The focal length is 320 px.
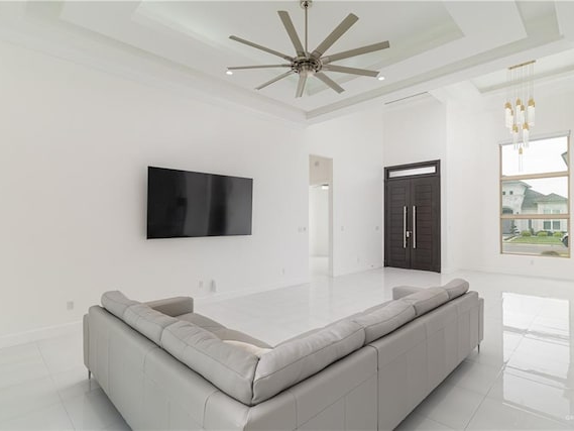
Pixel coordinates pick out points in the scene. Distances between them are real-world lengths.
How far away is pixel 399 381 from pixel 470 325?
51.3 inches

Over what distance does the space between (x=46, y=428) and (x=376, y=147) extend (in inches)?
311

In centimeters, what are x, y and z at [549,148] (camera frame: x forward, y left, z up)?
(666, -562, 142)

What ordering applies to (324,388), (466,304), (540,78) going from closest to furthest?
(324,388) < (466,304) < (540,78)

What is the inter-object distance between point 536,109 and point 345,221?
15.6 feet

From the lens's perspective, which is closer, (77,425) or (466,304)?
(77,425)

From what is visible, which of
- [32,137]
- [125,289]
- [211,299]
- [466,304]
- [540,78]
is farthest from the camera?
[540,78]

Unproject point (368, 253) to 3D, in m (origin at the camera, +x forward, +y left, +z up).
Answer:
(7.98, -2.05, -0.96)

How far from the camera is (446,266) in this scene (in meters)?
7.36

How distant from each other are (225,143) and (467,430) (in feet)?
15.1

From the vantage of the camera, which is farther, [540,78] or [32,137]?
[540,78]

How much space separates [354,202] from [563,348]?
16.2ft

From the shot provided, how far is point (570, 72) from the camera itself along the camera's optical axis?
19.4ft

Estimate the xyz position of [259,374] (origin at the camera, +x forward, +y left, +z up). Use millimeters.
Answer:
(1218, 101, -600)

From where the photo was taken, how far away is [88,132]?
3888 mm

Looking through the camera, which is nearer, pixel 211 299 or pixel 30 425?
pixel 30 425

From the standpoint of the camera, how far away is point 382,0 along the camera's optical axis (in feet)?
10.4

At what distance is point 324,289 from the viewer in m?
5.86

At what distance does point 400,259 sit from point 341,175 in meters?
2.86

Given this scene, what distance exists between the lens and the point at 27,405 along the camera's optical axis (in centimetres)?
235

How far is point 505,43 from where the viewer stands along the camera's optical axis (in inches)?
137

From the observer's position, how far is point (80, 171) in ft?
12.6

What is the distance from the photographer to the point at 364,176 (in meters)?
7.90
